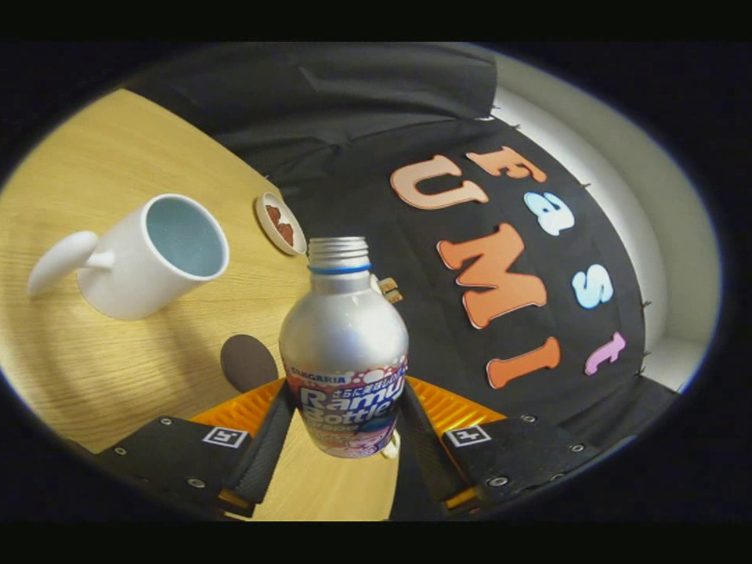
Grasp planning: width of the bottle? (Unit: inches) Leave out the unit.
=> 2.3
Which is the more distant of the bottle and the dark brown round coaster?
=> dark brown round coaster
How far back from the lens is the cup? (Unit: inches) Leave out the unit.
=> 4.0
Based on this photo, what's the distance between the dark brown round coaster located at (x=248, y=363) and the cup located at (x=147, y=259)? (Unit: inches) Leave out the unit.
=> 8.6
